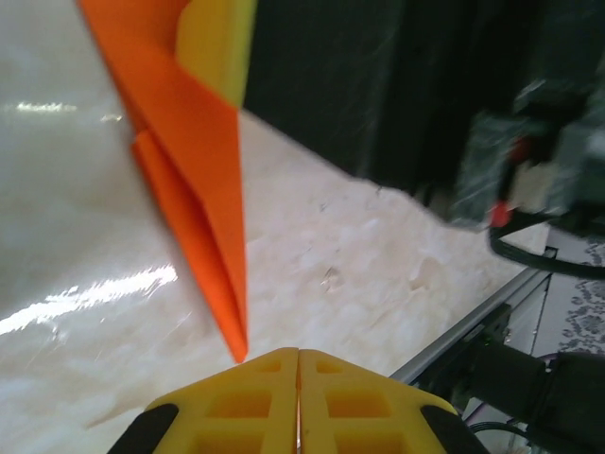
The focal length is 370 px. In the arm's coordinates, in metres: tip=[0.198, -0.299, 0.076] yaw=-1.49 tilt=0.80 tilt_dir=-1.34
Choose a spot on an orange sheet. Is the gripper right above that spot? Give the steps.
Orange sheet: at (185, 148)
Spot straight below the gripper: (173, 279)
Error right in the picture ≈ 0.008 m
Error up in the picture ≈ 0.048 m
Picture right, in the arm's axes = (cos(yaw), sin(yaw)) = (cos(-1.49), sin(-1.49)) = (0.081, -0.997)
Picture up, in the arm's axes = (-sin(yaw), cos(yaw)) = (0.997, 0.081)
Move = error right × picture right + error up × picture up = 0.008 × (0.081, -0.997) + 0.048 × (0.997, 0.081) = (0.049, -0.004) m
New position = tip + move = (0.198, -0.299) + (0.049, -0.004) = (0.247, -0.303) m
Length of the move = √(0.049² + (-0.004)²) = 0.049 m
Lined up (within 0.02 m)? 0.049 ≥ 0.02, so no
